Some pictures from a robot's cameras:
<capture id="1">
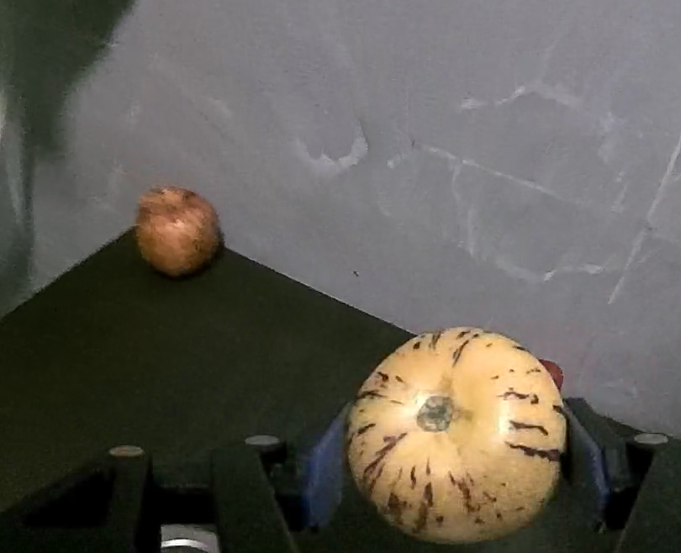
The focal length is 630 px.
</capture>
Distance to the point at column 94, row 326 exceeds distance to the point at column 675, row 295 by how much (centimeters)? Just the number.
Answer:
8.0
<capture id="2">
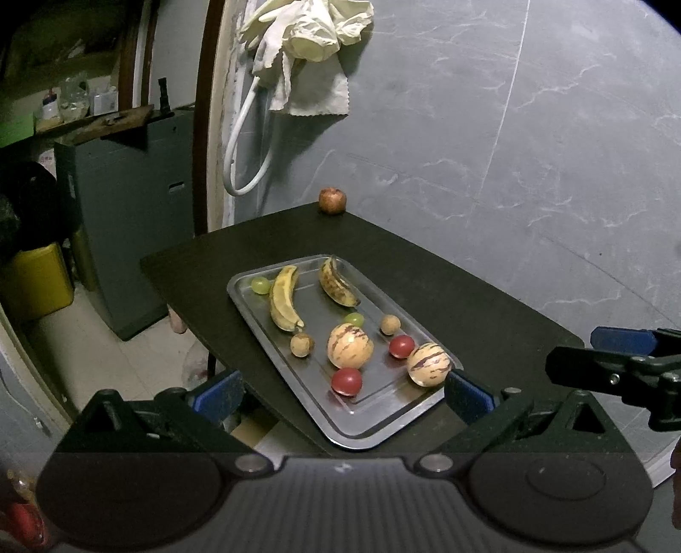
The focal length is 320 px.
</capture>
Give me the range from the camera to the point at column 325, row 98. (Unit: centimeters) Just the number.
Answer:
61.4
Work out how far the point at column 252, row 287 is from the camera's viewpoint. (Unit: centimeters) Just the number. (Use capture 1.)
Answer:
46.9
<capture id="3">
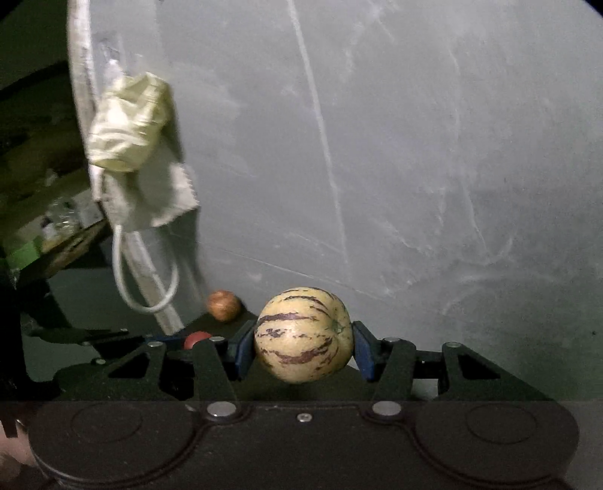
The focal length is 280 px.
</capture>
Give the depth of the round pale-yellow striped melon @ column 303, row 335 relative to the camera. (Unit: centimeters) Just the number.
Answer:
11.2
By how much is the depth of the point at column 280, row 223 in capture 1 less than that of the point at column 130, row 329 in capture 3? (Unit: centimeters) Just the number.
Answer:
57.9
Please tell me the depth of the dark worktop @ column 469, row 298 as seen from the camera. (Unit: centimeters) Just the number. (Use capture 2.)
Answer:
54.4
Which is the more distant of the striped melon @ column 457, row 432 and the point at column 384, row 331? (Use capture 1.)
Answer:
point at column 384, row 331
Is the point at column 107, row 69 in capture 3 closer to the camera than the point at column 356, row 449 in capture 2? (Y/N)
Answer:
N
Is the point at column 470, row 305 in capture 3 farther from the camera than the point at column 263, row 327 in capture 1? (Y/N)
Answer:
N
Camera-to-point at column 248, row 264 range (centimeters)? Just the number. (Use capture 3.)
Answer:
47.9
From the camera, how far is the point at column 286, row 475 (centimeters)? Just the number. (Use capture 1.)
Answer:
10.9
